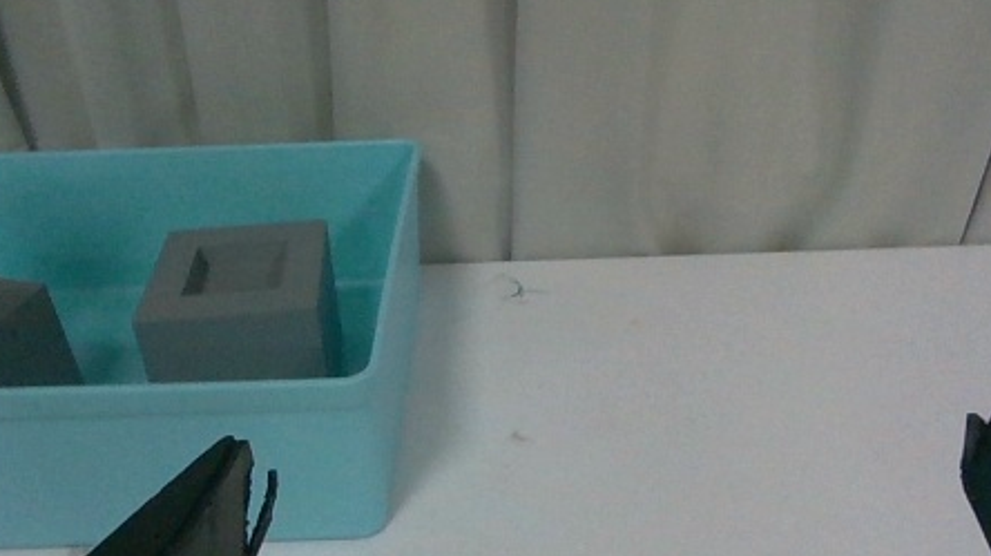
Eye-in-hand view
Question: Check the distance from my fingertips to the blue box near (3, 467).
(a) 36.5 centimetres
(b) 18.8 centimetres
(c) 9.7 centimetres
(d) 70.9 centimetres
Answer: (a) 36.5 centimetres

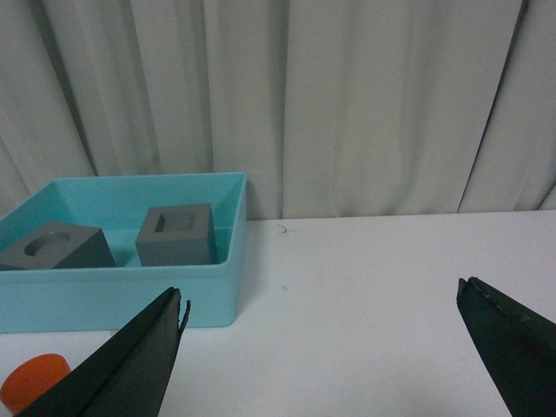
Question: Check the distance from my fingertips to the blue box near (88, 299).
(a) 53.0 centimetres
(b) 36.3 centimetres
Answer: (b) 36.3 centimetres

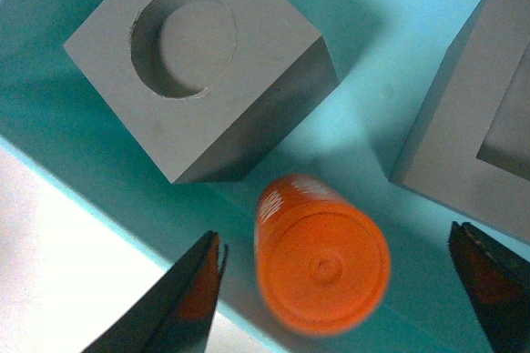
Question: Check the distance from my fingertips to the orange cylinder.
Answer: 1.4 centimetres

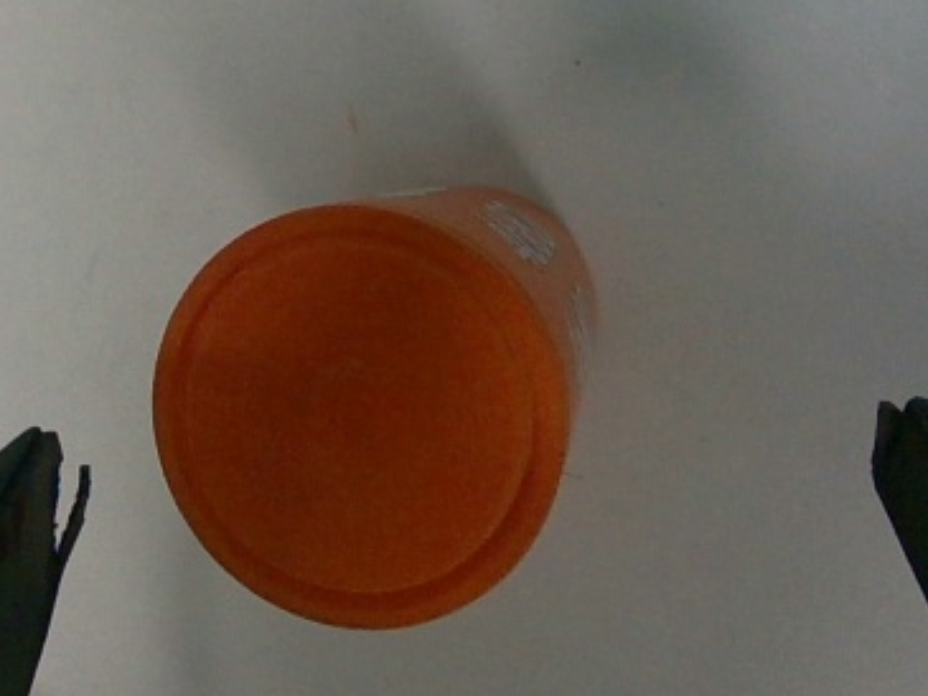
Question: Check the distance from my fingertips to the orange cylinder.
Answer: 0.9 centimetres

